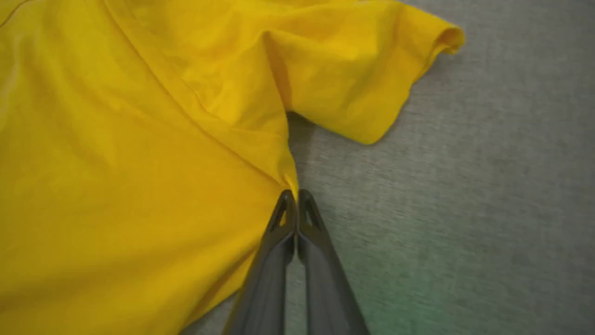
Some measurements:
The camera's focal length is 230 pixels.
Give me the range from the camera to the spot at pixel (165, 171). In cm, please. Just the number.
11.9
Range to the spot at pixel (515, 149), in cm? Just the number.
10.5
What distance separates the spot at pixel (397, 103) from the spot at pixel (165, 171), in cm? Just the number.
12.4
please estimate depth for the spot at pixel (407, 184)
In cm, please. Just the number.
11.0
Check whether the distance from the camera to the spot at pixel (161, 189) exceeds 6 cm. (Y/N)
Y
